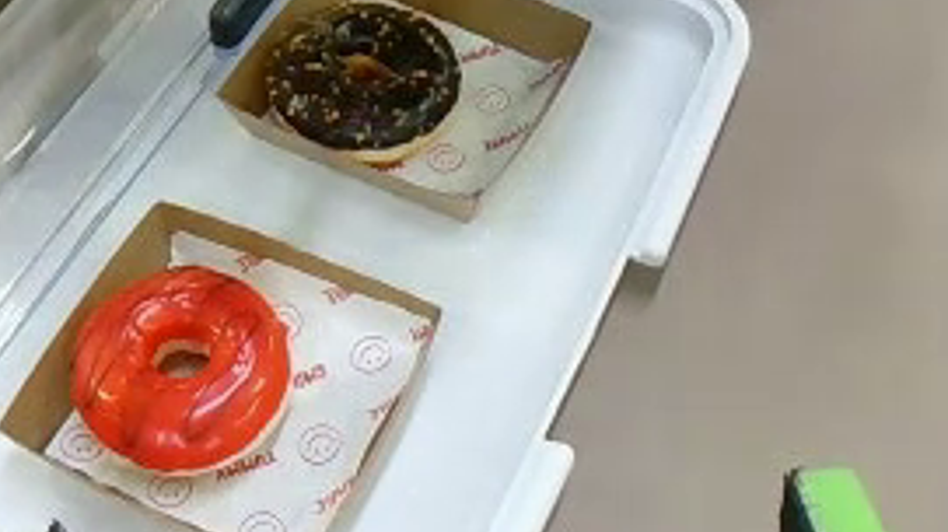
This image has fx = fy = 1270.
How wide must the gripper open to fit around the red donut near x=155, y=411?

Something like 8.5 cm.

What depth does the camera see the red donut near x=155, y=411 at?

48.3 cm, roughly.

